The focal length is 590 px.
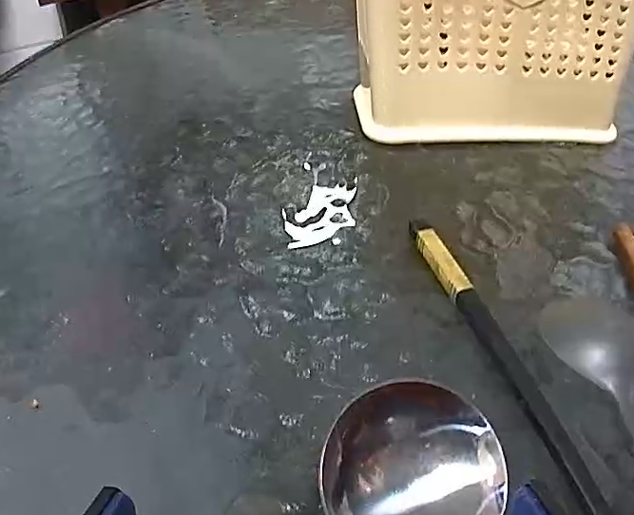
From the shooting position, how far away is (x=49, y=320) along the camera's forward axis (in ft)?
0.65

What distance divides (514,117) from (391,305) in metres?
0.13

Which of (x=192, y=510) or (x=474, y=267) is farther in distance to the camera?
(x=474, y=267)

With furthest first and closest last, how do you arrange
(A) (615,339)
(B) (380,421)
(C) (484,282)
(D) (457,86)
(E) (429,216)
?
(D) (457,86) > (E) (429,216) > (C) (484,282) > (A) (615,339) > (B) (380,421)

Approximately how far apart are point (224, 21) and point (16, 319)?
12.76 inches

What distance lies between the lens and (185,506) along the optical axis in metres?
0.14

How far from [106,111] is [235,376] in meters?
0.22

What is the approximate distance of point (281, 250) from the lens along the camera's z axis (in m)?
0.22

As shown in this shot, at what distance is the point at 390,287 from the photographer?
20.0cm

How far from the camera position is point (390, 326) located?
7.34 inches

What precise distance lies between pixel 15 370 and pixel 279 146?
157 mm

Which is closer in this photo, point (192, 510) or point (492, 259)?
point (192, 510)

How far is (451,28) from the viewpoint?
9.25 inches

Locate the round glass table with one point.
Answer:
(100,284)

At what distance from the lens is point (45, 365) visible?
181 millimetres

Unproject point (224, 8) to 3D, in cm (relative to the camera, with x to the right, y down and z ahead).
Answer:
(-7.9, -21.7, 46.9)

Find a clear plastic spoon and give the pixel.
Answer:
[599, 346]

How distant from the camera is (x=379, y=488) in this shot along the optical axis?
120mm

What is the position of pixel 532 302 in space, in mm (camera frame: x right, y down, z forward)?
(74, 14, 191)
